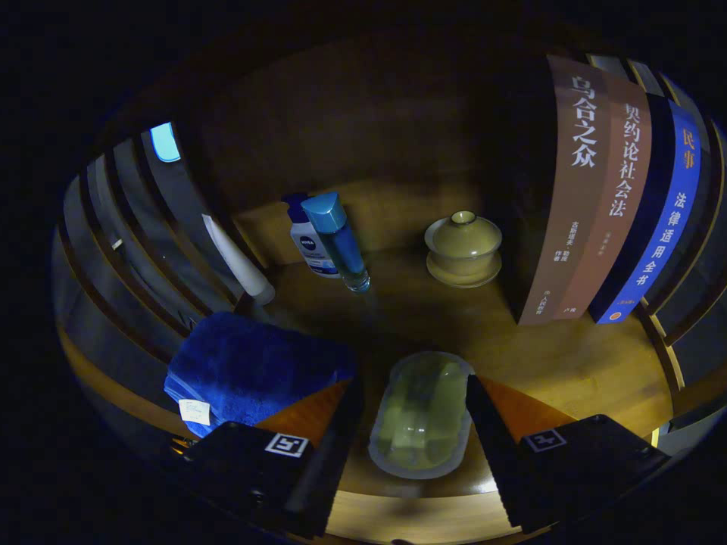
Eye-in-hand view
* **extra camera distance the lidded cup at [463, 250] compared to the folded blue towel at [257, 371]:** 4.1 centimetres
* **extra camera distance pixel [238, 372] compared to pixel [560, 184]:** 8.6 centimetres
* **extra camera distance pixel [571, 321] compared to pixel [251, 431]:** 10.9 centimetres
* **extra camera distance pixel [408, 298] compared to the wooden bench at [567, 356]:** 11.7 centimetres
